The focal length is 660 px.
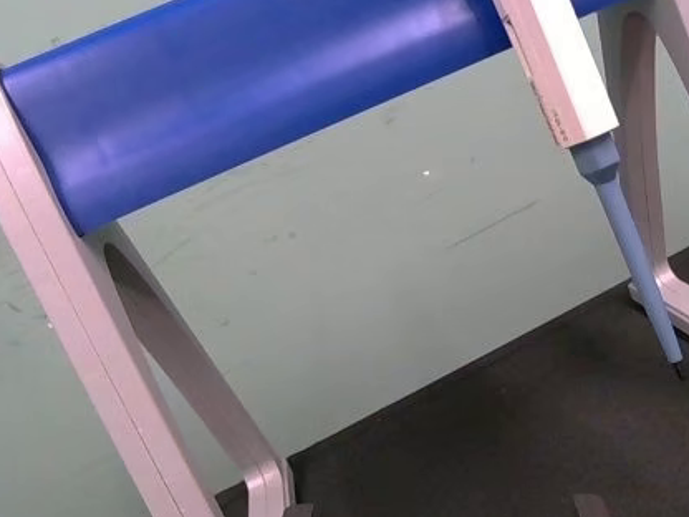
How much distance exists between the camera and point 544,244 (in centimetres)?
69.2

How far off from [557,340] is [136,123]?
0.872 ft

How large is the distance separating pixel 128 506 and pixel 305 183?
0.390m

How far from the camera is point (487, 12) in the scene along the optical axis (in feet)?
0.863

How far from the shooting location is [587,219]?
0.687 meters

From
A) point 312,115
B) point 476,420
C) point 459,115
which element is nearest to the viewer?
point 312,115

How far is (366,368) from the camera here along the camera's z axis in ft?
2.339

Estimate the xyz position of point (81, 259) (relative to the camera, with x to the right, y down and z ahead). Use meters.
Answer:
(-0.104, 0.001, 0.276)

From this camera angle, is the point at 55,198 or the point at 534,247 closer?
the point at 55,198

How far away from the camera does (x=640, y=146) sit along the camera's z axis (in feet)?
1.054

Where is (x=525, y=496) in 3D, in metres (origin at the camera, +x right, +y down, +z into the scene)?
(0.085, 0.113, 0.300)

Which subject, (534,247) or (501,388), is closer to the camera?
(501,388)

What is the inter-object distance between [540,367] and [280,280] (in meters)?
0.350

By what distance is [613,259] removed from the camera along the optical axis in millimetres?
696

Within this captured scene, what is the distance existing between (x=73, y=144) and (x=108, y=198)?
0.082ft

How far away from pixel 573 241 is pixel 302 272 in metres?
0.293

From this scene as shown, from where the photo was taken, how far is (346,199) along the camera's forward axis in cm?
65.9

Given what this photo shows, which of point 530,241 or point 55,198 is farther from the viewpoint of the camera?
point 530,241

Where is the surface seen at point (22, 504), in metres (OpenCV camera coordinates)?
(-0.332, 0.256, 0.713)

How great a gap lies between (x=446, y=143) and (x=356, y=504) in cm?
40.2

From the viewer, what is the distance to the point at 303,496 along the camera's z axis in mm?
382

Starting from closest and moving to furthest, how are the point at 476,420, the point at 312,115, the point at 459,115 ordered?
the point at 312,115 → the point at 476,420 → the point at 459,115

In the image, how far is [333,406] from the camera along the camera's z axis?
0.721 metres
